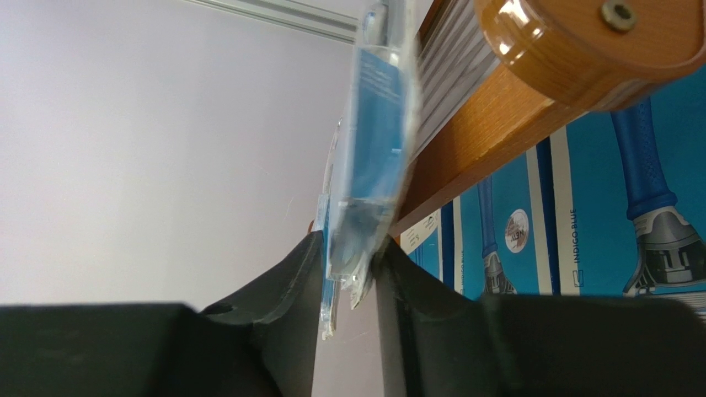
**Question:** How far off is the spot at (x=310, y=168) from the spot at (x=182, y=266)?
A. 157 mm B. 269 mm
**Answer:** B

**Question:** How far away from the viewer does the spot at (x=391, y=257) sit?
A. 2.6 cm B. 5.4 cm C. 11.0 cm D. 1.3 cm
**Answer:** C

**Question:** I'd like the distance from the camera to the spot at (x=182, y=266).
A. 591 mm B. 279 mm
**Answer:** A

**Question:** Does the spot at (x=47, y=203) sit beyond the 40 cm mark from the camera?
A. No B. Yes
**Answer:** B

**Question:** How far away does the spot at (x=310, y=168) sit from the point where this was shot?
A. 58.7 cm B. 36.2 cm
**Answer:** A

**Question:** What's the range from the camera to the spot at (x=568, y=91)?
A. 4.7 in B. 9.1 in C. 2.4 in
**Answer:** C

